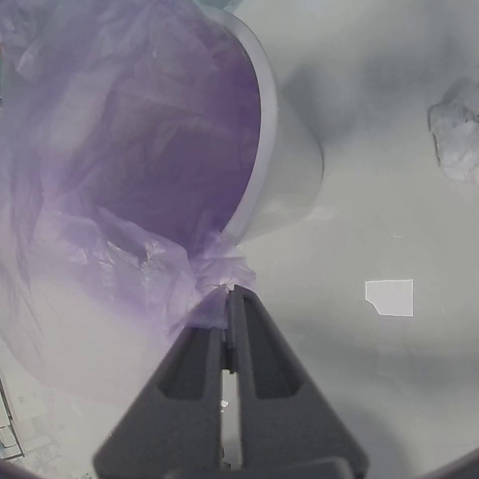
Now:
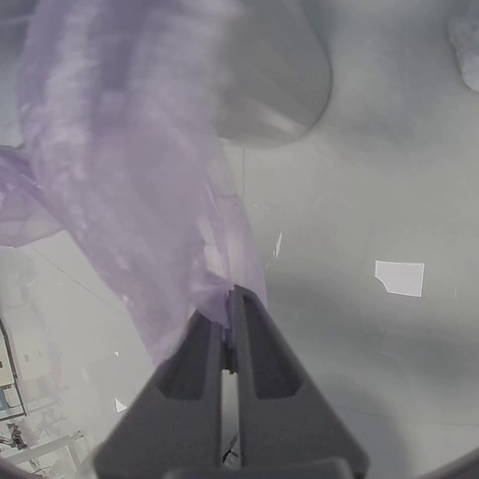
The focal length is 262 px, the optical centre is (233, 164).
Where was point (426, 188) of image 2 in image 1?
[406, 261]
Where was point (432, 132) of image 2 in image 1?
[412, 213]
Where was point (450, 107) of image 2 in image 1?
[429, 190]
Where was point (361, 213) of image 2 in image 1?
[351, 283]
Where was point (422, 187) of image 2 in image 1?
[403, 260]
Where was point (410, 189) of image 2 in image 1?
[392, 262]
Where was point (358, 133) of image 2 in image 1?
[347, 213]
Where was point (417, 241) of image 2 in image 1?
[399, 305]
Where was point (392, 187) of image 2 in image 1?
[377, 261]
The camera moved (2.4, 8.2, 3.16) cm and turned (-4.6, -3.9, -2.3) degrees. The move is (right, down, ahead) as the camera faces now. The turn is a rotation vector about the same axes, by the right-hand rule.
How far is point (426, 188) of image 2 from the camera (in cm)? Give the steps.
Same point in image 1: (406, 261)
Lens distortion: too large to triangulate
Estimated depth: about 24.0 cm
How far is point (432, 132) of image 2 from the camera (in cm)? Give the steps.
Same point in image 1: (412, 213)
Lens distortion: too large to triangulate
Estimated depth: about 24.0 cm
